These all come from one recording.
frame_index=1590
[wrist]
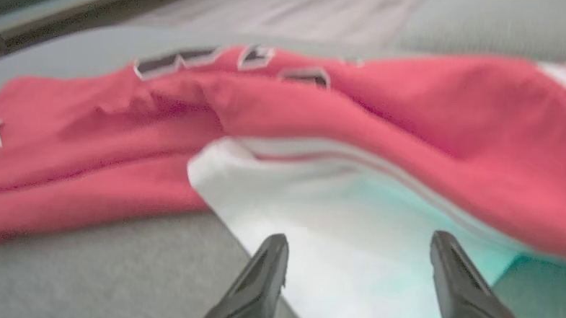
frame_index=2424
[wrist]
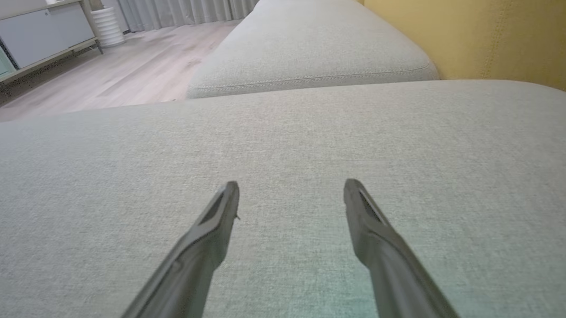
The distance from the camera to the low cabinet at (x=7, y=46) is 68.4 inches.
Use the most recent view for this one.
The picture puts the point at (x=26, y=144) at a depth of 12.7 inches.
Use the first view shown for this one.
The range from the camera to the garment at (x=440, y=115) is 5.4 inches.
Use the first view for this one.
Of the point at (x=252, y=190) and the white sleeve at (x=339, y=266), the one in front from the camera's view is the white sleeve at (x=339, y=266).
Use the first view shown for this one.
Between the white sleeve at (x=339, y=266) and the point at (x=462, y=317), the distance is 2.4 inches.
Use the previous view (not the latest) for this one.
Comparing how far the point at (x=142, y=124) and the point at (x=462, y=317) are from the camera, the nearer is the point at (x=462, y=317).
